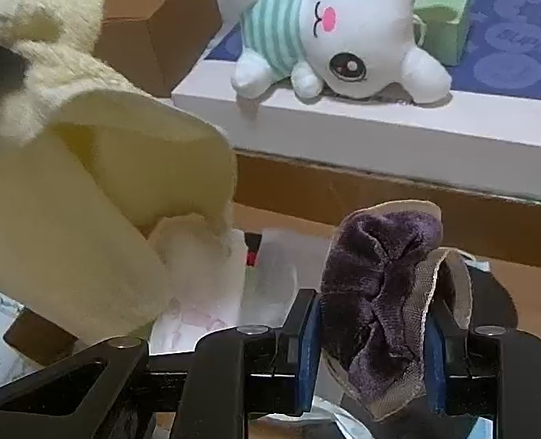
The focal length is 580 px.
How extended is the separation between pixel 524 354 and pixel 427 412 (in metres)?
0.243

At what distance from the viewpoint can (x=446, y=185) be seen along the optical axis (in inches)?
18.34

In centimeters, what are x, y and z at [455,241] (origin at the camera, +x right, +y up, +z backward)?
(13.3, -1.7, -40.9)

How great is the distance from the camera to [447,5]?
477 mm

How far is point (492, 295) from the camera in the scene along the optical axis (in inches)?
14.30

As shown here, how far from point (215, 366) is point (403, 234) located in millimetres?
67

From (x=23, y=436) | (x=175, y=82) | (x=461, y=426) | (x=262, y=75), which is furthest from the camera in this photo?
(x=175, y=82)

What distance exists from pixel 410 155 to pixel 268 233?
0.134 m

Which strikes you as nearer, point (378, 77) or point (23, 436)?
point (23, 436)

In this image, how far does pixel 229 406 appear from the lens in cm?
7.5

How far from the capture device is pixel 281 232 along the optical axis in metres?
0.429

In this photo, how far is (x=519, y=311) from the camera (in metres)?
0.372

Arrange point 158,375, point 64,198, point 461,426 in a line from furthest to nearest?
point 461,426
point 64,198
point 158,375

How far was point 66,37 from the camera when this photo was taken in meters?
0.237

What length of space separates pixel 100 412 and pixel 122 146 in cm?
23.5

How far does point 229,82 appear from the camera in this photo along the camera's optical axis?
1.738 ft

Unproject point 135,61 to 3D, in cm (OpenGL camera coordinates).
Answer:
(-14.9, 16.7, -60.6)

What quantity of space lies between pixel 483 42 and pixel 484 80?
6.7 cm

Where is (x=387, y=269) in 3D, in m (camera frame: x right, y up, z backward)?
(0.027, -0.012, -0.133)

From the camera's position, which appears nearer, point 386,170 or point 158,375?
point 158,375

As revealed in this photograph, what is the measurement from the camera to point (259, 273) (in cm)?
39.3

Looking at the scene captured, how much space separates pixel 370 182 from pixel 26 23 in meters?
0.259

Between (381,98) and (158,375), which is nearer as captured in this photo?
(158,375)
